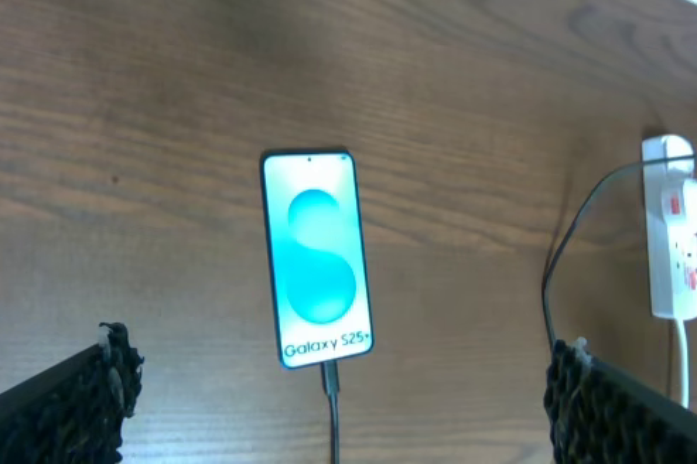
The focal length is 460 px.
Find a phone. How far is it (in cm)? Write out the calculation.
Pixel: (308, 183)
Edge pixels: (306, 151), (327, 359)
Size in pixels = sqrt((327 - 306)^2 + (359 - 151)^2) = 209 px
True size: about 15.7 cm
Distance = focal length * true size / size in pixels = 460 * 15.7 / 209 = 34.6 cm
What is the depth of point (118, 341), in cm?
9.6
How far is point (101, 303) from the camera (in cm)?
29.3
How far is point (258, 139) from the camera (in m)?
0.35
